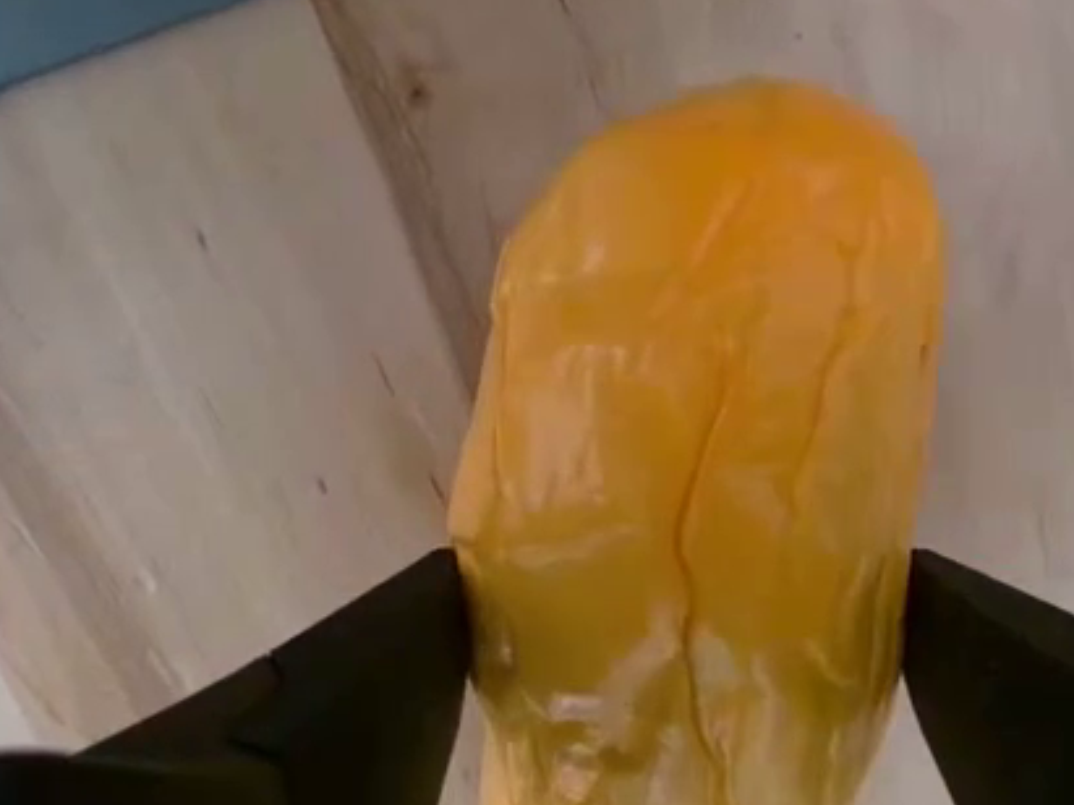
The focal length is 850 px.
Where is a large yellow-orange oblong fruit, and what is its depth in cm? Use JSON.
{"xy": [693, 463], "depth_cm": 8.3}
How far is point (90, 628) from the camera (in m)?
0.14
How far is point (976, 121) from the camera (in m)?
0.12
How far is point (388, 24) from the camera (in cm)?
12.1
